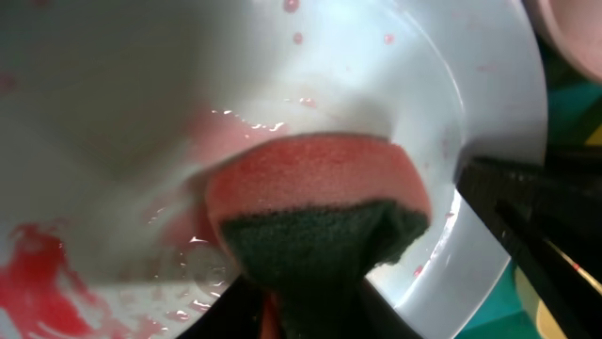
Q1. Which is at less depth: the spot at pixel <401, 122> or the spot at pixel <135, 42>? Answer in JSON.
A1. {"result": "spot at pixel <135, 42>"}

Q2. What's the distance to the spot at pixel <262, 130> from the camera position in cm? Answer in JSON.
A2. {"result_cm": 7.7}

Q3. Guess how far the spot at pixel <425, 37> is from the lens. Answer in cm. Answer in JSON.
A3. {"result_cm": 7.8}

Q4. i need the depth for the spot at pixel <584, 27>
Answer in cm. Answer in JSON.
A4. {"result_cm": 9.5}

